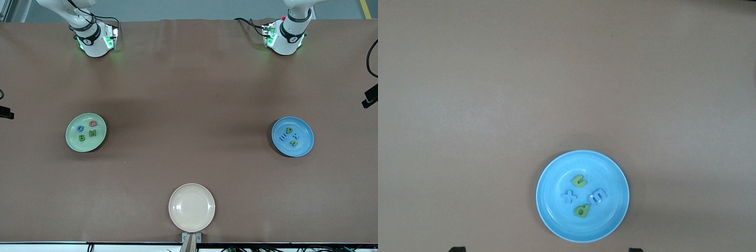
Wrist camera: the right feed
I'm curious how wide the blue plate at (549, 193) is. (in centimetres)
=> approx. 20.0 cm
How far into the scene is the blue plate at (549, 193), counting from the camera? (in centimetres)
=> approx. 60.1 cm
